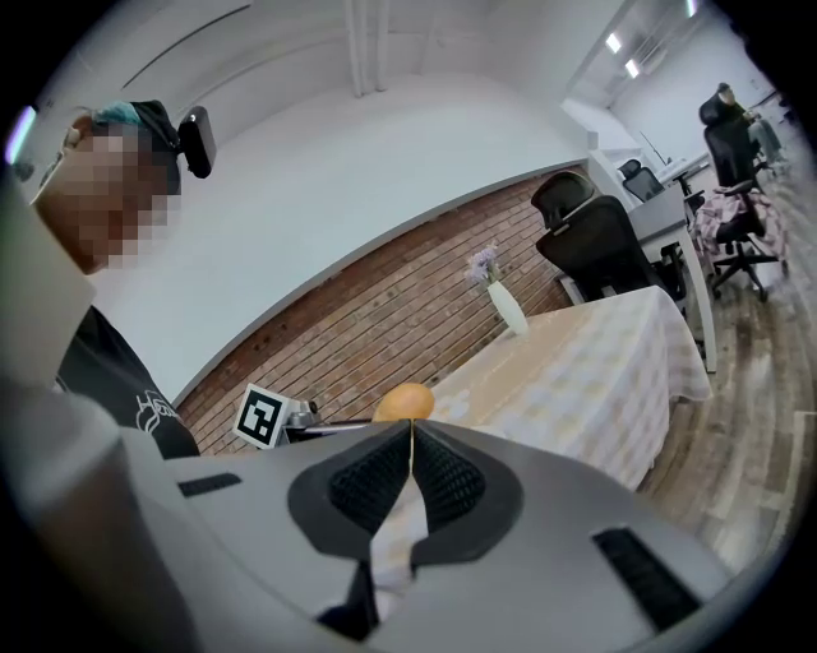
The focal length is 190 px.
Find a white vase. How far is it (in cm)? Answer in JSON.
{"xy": [503, 300], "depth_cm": 65.4}
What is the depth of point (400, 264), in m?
0.979
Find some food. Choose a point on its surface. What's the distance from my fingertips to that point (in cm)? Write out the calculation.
Where the fingertips would meet: at (398, 415), depth: about 10.7 cm
Food: at (410, 399), depth: about 22.5 cm
Ahead = object depth - fingertip depth = 22.5 - 10.7 = 11.8 cm
Right of the fingertips: about 0.7 cm
Down from the fingertips: about 3.7 cm
Total distance = sqrt(ahead^2 + right^2 + down^2) = sqrt(11.8^2 + 0.7^2 + 3.7^2) = 12.4 cm
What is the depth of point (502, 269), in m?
1.036
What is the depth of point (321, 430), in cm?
19.5
